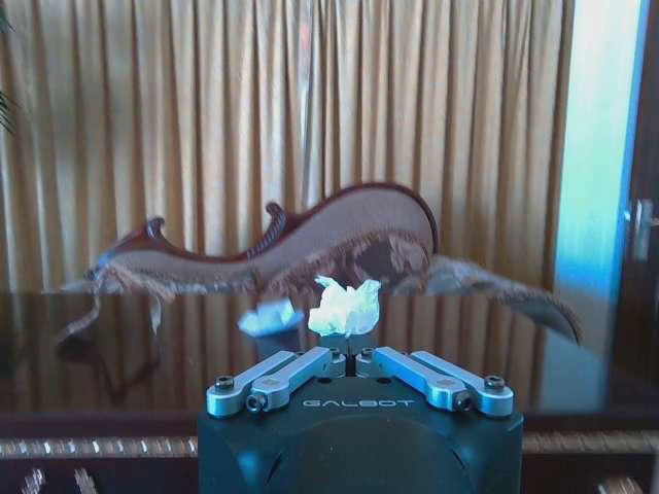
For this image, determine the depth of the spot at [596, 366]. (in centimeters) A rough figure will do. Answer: 46
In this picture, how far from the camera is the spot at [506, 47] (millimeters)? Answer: 2448
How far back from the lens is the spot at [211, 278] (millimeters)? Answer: 1782
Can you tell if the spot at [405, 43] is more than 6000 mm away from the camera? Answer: no
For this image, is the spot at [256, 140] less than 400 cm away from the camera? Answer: yes
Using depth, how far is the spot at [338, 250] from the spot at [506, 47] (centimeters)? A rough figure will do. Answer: 178
